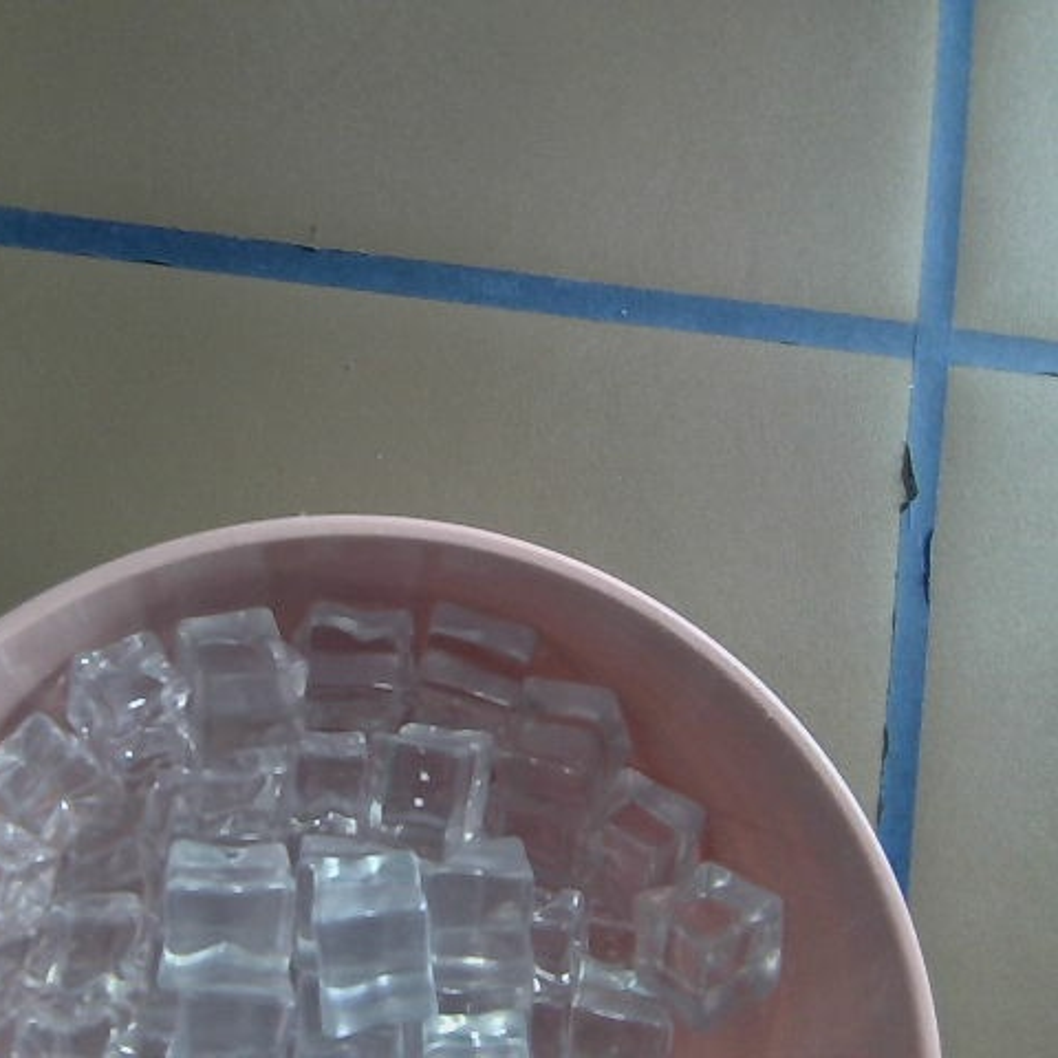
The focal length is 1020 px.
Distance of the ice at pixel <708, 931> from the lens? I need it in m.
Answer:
Roughly 0.212 m from the viewpoint.
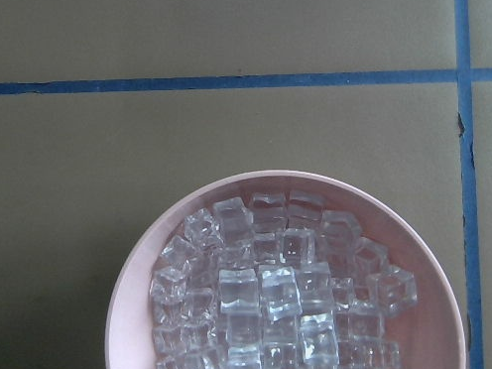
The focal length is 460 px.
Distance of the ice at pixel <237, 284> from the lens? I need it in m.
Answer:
Roughly 0.300 m from the viewpoint.
